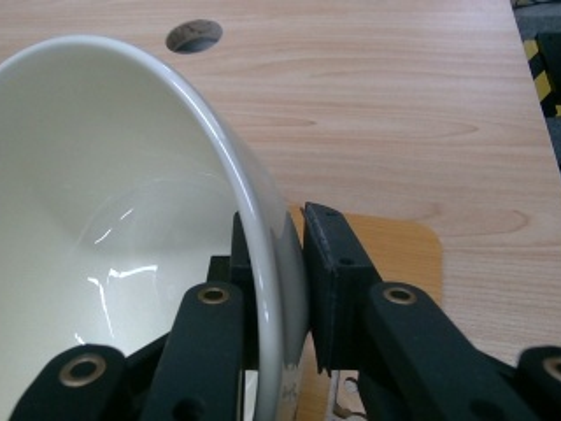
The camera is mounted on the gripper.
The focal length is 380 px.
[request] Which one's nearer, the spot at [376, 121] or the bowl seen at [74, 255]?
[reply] The bowl seen at [74, 255]
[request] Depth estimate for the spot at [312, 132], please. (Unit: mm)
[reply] 247 millimetres
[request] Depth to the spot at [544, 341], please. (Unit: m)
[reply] 0.170 metres
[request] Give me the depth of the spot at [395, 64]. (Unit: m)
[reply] 0.278 metres
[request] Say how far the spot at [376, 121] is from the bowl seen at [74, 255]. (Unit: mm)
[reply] 191 millimetres
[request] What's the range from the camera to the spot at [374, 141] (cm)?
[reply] 23.9 centimetres
